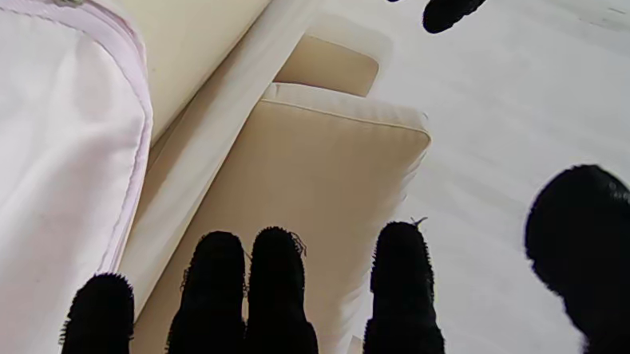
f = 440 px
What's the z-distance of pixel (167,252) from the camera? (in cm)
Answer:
The camera is 45.4 cm from pixel (167,252).
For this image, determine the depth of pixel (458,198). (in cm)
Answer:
52.1 cm from the camera.
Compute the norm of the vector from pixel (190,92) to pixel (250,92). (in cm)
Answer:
About 7.8 cm.
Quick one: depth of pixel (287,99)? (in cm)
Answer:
Roughly 55.0 cm.
